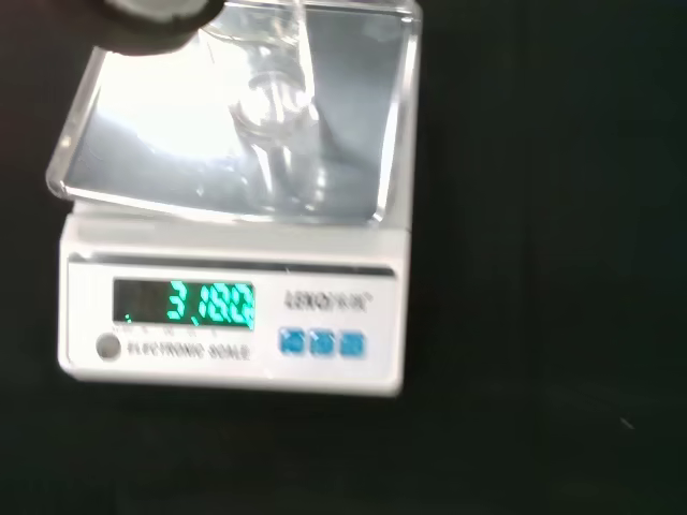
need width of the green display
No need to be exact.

2 cm

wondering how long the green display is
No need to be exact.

8 cm

